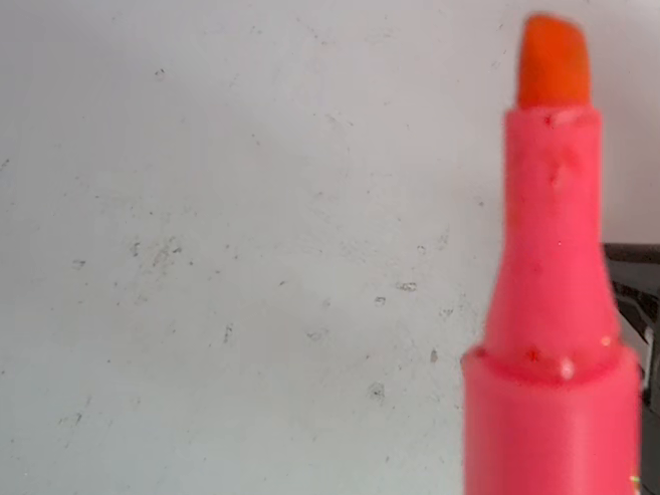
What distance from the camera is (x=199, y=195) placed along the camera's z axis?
10.19 inches

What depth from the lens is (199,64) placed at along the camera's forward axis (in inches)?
10.77

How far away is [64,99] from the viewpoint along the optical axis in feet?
0.86

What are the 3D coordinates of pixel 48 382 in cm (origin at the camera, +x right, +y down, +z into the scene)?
(-7.7, 3.6, 23.5)

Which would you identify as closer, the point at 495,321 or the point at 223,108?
the point at 495,321

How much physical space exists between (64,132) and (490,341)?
0.23 meters

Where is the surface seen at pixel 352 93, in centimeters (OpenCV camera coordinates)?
(1.1, -5.9, 28.1)

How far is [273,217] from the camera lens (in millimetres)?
261

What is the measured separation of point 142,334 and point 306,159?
0.08m

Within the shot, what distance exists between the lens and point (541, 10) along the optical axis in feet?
1.03

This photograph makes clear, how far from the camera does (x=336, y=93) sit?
0.920 ft

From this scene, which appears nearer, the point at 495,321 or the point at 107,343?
the point at 495,321

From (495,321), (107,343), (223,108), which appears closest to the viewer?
(495,321)

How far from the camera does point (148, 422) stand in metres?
0.24

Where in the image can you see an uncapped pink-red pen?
(553, 458)

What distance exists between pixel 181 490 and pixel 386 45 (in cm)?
17.4

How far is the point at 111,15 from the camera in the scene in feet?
0.90

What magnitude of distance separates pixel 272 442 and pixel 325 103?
12.0 centimetres
